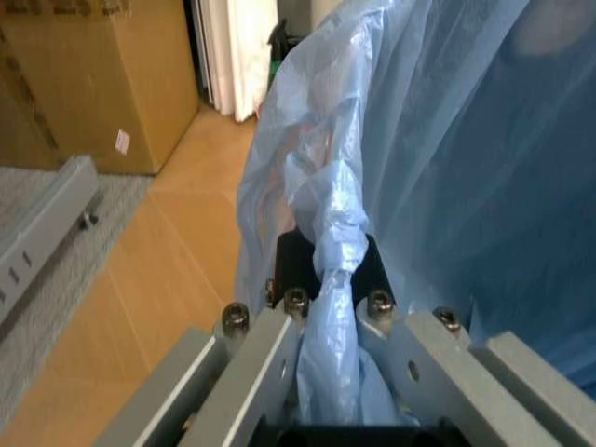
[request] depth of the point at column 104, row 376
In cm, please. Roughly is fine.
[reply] It's 46 cm away.
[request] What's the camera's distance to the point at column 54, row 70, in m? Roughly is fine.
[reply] Around 0.66 m.
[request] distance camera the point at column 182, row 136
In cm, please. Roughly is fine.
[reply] The camera is 90 cm from the point at column 182, row 136.
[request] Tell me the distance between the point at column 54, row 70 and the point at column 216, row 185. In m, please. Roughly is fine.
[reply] I get 0.40 m.
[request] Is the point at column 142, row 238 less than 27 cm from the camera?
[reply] Nope.
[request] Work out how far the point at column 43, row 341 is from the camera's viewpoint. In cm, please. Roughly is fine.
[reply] I'd say 50 cm.
